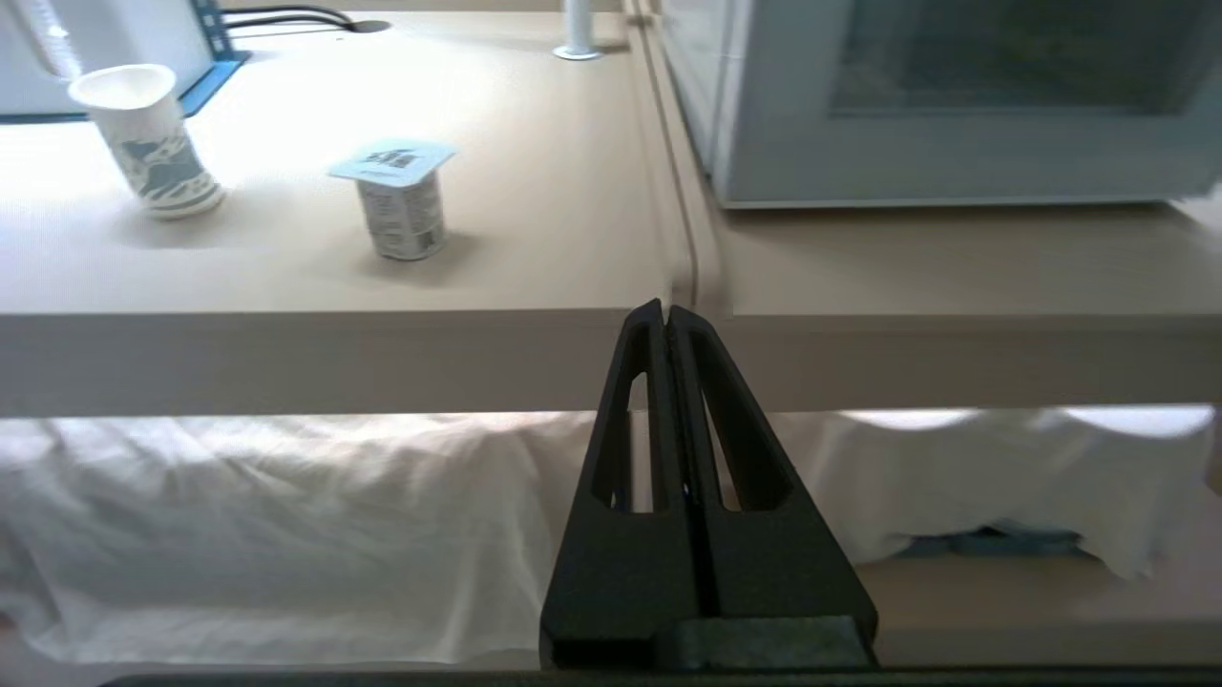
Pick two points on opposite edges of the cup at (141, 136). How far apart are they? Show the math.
Actual size: about 10.6 cm
Opposite edges: (114, 67), (174, 217)
Size in pixels = sqrt((174 - 114)^2 + (217 - 67)^2) = 162 px
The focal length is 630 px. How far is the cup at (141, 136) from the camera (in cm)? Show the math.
Distance from the camera = focal length * actual size / size in pixels = 630 * 10.6 / 162 = 41.2 cm
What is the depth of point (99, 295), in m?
0.384
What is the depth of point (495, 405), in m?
0.442
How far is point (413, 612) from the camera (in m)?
0.718
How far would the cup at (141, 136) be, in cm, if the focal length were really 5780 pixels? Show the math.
Distance from the camera = focal length * actual size / size in pixels = 5780 * 10.6 / 162 = 378.2 cm
